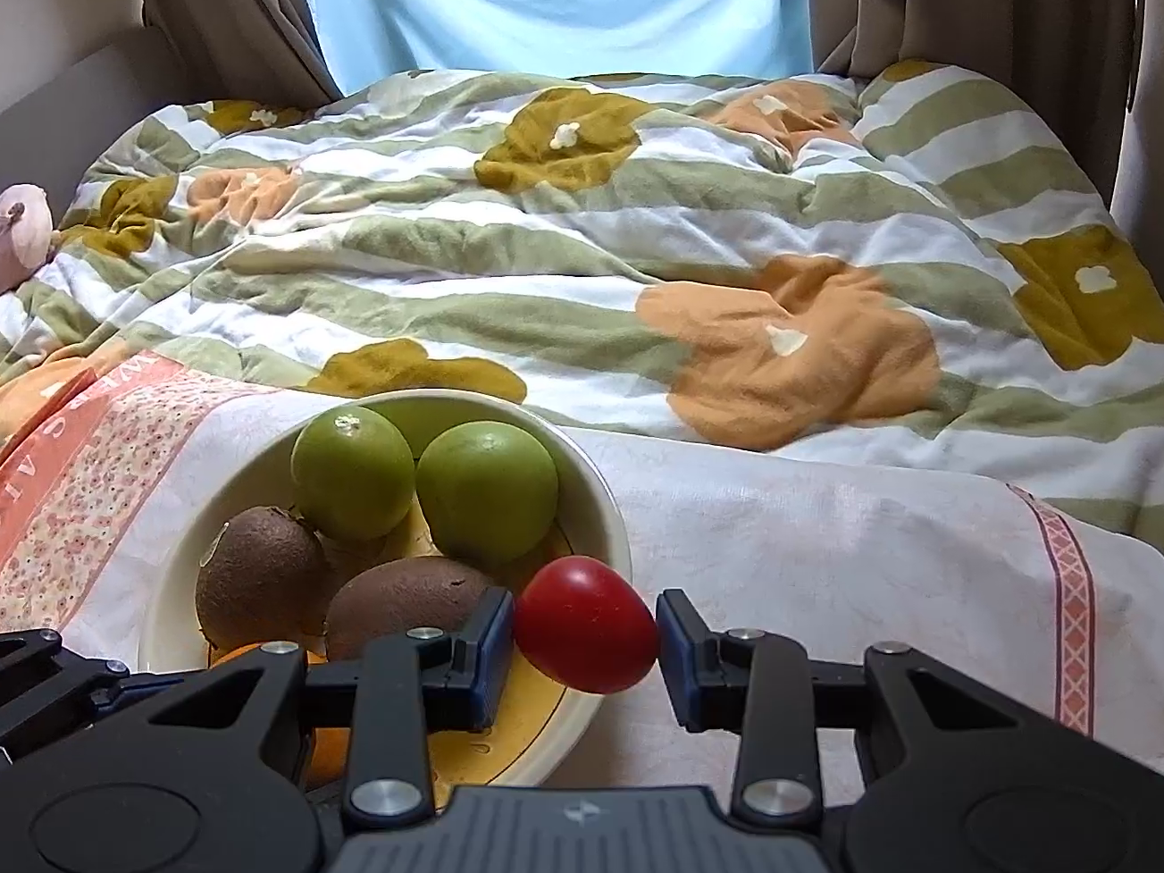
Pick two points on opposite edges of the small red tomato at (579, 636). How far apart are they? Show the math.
Physical span ≈ 2.5 cm
Edges: (548, 674), (625, 582)
Span in the image = √((625 − 548)² + (674 − 582)²) = 120 px
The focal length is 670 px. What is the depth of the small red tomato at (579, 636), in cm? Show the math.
Depth = focal length × physical span ÷ span in the image = 670 × 2.5 ÷ 120 = 14.0 cm
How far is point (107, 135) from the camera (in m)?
1.112
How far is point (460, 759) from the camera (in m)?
0.207
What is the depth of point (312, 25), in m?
1.294
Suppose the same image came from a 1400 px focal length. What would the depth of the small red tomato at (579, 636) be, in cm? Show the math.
Depth = focal length × physical span ÷ span in the image = 1400 × 2.5 ÷ 120 = 29.2 cm
